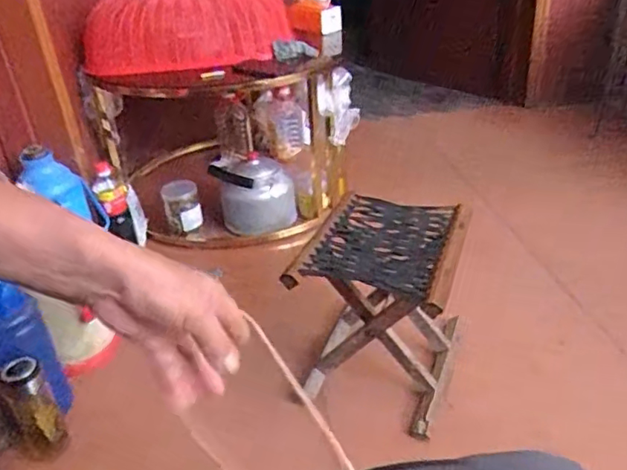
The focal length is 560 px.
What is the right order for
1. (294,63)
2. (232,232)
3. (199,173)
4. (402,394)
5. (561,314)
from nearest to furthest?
1. (402,394)
2. (561,314)
3. (294,63)
4. (232,232)
5. (199,173)

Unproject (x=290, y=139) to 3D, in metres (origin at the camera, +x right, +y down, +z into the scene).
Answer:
(-0.084, -0.350, 2.038)

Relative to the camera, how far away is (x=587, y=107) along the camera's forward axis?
2065mm

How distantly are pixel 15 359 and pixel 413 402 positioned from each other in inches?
27.41

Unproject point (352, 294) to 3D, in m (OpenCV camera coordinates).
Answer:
(0.070, 0.104, 0.994)

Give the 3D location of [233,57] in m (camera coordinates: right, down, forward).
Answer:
(-0.207, -0.457, 1.430)

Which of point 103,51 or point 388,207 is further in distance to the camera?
point 103,51

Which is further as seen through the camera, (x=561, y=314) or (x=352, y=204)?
(x=561, y=314)

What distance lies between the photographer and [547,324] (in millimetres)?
1276

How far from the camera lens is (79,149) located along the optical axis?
1.369 meters

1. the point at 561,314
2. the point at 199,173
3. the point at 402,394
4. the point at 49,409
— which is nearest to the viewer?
the point at 49,409

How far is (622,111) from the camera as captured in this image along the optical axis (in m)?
1.908

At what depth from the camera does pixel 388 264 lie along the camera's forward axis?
937mm

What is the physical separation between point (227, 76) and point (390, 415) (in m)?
0.844

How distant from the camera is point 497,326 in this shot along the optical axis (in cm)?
129.3

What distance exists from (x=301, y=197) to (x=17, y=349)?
2.749 feet

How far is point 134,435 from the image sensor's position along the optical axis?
1199 mm

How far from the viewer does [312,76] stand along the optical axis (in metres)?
1.419

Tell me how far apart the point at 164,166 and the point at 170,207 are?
0.463 m

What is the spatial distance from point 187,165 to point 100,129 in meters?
0.412

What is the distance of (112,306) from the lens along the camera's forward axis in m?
0.429

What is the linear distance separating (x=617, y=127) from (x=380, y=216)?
4.240ft

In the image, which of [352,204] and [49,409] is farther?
[352,204]
